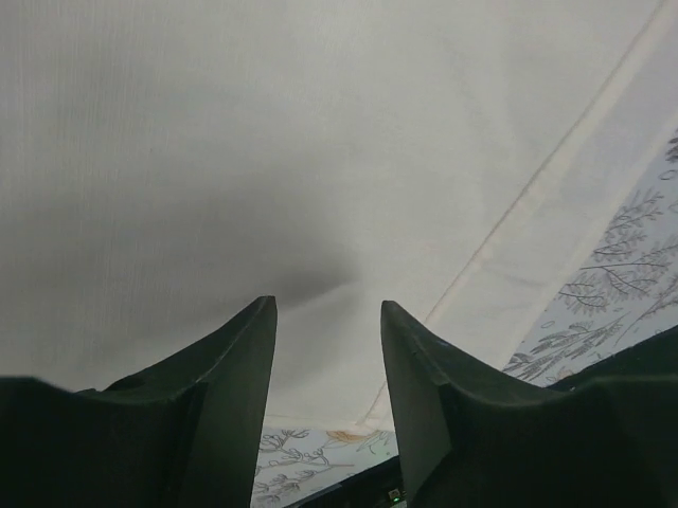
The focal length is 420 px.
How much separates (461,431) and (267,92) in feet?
0.335

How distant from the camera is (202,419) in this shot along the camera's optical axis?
2.73 inches

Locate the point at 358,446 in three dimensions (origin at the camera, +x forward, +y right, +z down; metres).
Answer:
(0.242, 0.016, 0.110)

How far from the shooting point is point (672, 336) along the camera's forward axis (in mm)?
270

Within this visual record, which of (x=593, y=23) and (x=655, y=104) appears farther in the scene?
(x=655, y=104)

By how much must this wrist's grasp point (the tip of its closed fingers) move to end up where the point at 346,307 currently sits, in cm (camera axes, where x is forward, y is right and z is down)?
(2.8, 0.8, 0.3)

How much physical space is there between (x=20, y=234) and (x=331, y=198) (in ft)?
0.320

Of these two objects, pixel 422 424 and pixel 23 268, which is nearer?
pixel 422 424

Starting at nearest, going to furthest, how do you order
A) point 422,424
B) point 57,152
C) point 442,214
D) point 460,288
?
point 422,424 < point 57,152 < point 442,214 < point 460,288

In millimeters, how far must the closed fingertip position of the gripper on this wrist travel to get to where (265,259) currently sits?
29

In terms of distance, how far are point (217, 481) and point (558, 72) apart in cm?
15.9

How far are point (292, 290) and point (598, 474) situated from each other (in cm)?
13.5

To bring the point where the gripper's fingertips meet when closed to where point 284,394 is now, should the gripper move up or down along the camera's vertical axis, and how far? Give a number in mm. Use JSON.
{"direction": "down", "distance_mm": 47}

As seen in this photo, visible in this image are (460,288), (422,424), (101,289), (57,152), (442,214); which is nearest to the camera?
(422,424)

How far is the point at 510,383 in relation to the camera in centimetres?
7.5

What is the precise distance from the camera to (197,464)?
68 millimetres

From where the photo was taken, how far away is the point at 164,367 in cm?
8.4

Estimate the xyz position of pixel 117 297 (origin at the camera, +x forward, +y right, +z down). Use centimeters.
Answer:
(14.5, -7.5, 1.4)

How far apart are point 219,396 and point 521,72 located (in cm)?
13.6

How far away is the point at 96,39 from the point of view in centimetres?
10.3

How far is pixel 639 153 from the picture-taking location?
6.78 inches

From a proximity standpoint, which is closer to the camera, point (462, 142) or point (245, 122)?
point (245, 122)

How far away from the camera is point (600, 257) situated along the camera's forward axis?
0.667ft

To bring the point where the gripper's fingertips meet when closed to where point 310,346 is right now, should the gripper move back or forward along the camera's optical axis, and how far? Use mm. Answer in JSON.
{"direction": "forward", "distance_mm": 35}

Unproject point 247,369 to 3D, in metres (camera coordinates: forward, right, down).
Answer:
(0.104, -0.021, 0.028)

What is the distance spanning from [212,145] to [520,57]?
0.103m

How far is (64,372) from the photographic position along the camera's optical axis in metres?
0.157
